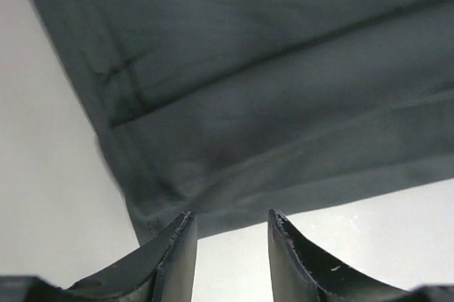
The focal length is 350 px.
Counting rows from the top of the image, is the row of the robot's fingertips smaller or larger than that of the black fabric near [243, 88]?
larger

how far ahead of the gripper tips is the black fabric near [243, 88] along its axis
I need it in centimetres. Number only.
5.9

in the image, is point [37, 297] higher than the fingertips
no

